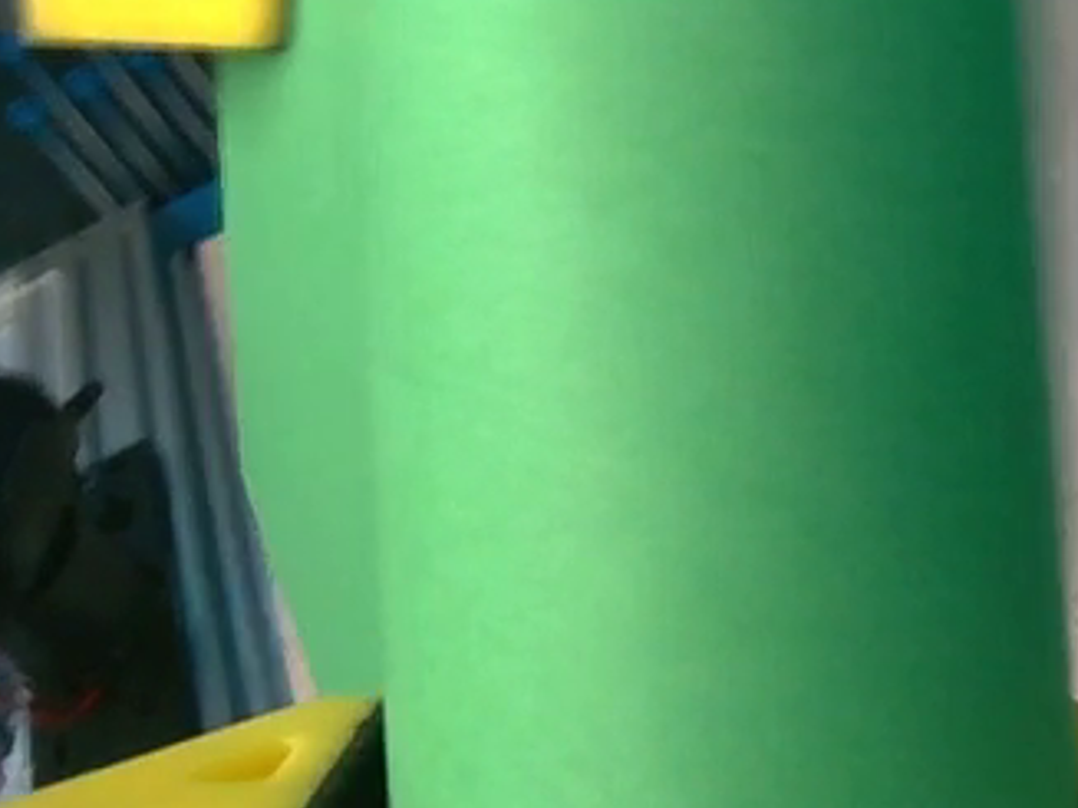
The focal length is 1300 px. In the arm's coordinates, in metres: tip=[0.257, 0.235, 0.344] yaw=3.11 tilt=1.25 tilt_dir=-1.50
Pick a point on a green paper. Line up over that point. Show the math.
Green paper: at (654, 186)
Where the gripper would land: (690, 759)
Error right in the picture: about 0.014 m (as if seen from straight overhead; perspective puts the point's pixel left of the landing spot)
Error up in the picture: about 0.005 m
Picture right, in the arm's axes = (cos(yaw), sin(yaw)) = (cos(3.11), sin(3.11)) = (-1.000, 0.032)
Picture up, in the arm's axes = (-sin(yaw), cos(yaw)) = (-0.032, -1.000)
Move = error right * picture right + error up * picture up = 0.014 * (-1.000, 0.032) + 0.005 * (-0.032, -1.000) = (-0.014, -0.005) m
New position = tip + move = (0.257, 0.235) + (-0.014, -0.005) = (0.243, 0.230) m
Length of the move = sqrt((-0.014)^2 + (-0.005)^2) = 0.015 m
Lined up before the move (within 0.02 m)? 0.015 < 0.02, so yes
